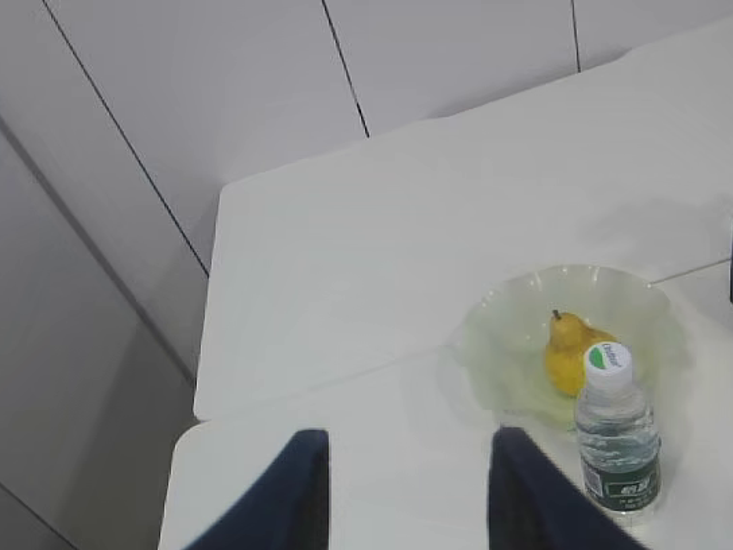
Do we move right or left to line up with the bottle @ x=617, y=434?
right
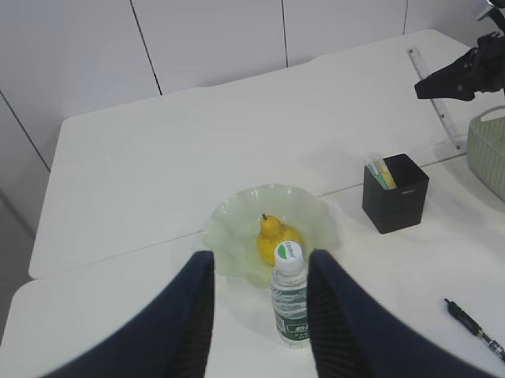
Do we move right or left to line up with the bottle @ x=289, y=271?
right
